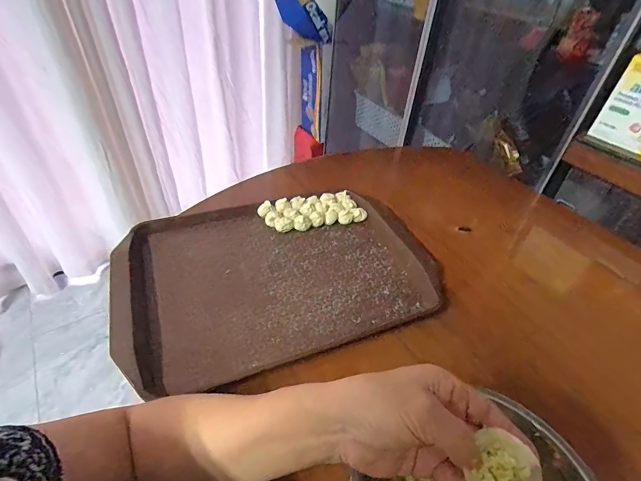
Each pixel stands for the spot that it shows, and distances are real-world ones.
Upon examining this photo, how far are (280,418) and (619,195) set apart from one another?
80.0cm

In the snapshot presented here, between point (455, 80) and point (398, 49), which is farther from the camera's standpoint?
point (398, 49)

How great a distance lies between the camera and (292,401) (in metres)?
0.273

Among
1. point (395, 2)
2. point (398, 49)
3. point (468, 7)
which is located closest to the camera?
point (468, 7)

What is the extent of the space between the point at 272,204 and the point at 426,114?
2.500 ft

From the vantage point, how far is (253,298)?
480mm

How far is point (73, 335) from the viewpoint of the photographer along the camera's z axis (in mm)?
1402

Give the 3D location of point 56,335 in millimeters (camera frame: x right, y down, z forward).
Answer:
(-1037, 372, 1407)

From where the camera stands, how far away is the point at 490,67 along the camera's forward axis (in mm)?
1089

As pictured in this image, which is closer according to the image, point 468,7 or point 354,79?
point 468,7

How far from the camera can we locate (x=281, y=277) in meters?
0.508

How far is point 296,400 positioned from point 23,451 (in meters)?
0.175

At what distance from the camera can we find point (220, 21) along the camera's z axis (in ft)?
5.005

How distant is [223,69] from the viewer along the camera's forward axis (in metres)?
1.744

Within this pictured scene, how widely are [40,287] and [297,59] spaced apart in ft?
4.983

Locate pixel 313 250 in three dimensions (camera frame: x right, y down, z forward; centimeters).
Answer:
(-1.1, 1.5, 55.9)

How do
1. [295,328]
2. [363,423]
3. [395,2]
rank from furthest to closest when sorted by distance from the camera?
[395,2] > [295,328] > [363,423]

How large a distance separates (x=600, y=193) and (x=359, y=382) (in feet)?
2.485

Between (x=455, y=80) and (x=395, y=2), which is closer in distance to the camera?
(x=455, y=80)

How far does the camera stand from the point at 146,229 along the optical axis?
542 millimetres

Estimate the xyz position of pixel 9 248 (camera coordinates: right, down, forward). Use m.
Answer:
(-1.276, 0.033, 1.471)

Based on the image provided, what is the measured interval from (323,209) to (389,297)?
0.649ft

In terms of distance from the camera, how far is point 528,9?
38.32 inches
